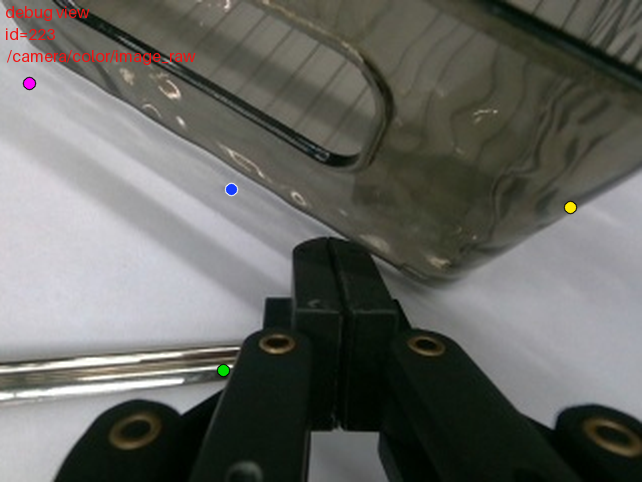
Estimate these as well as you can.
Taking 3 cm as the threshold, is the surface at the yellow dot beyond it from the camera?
Yes
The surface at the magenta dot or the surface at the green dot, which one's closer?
surface at the green dot
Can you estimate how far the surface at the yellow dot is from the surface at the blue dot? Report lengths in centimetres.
8
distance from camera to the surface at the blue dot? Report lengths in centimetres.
12
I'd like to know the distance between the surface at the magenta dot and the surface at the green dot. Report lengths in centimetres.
10
